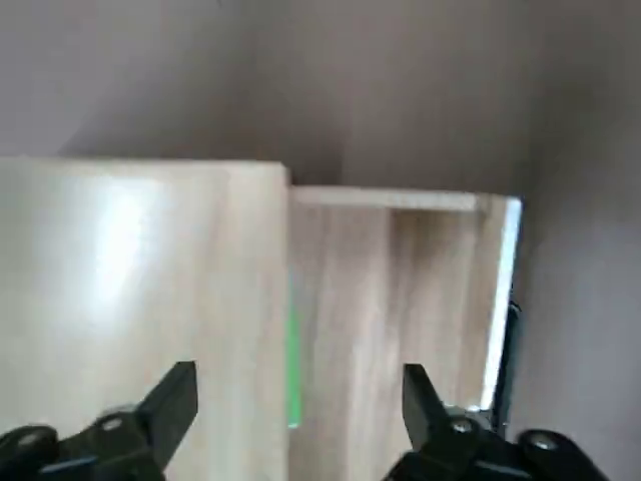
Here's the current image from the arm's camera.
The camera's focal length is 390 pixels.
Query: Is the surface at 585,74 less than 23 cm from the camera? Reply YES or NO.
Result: NO
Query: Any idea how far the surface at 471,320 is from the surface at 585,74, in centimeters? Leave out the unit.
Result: 31.6
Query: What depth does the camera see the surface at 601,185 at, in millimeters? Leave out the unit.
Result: 431
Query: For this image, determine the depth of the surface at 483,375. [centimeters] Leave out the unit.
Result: 28.4
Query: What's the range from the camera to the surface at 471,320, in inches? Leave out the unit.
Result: 11.5
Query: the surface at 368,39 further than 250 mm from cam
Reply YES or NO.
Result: YES
